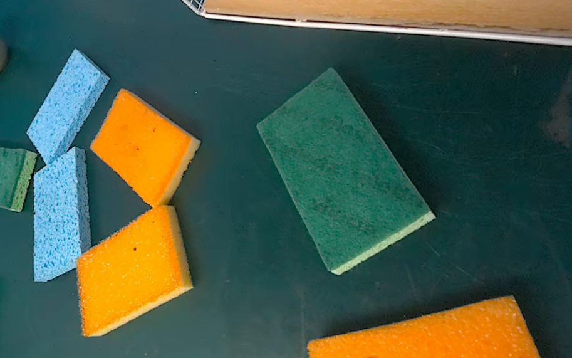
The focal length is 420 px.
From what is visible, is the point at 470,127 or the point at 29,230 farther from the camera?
the point at 29,230

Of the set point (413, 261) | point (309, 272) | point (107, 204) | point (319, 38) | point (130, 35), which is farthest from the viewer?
point (130, 35)

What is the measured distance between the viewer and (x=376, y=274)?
0.289 meters

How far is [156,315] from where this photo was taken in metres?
0.358

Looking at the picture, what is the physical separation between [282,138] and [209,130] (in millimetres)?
91

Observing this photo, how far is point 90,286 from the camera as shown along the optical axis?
1.225 feet

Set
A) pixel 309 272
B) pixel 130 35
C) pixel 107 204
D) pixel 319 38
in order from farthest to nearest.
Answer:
pixel 130 35
pixel 107 204
pixel 319 38
pixel 309 272

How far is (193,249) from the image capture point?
357mm

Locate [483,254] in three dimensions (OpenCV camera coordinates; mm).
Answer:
(108, 39, 268)

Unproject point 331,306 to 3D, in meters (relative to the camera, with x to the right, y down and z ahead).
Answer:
(0.027, 0.078, 0.296)

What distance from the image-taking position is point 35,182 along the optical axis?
0.458 meters

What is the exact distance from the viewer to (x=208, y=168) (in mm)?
369

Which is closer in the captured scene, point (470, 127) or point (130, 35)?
point (470, 127)

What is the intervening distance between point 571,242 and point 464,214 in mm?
49

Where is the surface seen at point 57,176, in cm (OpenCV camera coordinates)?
(-26.1, -0.3, 44.2)

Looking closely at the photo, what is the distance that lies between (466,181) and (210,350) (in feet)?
0.694

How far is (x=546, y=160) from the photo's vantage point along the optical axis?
0.265 m

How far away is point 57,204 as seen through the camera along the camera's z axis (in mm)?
430

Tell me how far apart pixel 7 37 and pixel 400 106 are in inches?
24.79

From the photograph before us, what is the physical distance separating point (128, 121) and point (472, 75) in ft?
0.964

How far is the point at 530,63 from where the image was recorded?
0.279 metres

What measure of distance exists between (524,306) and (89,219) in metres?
0.372

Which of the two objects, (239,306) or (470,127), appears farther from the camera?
(239,306)
